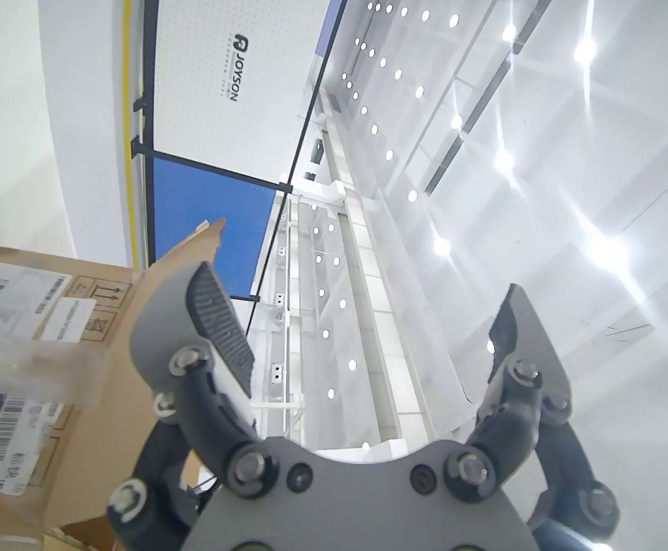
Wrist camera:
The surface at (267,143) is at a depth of 220 cm.
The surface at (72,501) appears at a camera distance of 18 cm.
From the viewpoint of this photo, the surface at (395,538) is 5 cm away.
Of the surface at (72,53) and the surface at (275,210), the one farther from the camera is the surface at (275,210).
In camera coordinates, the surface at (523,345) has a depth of 9 cm.
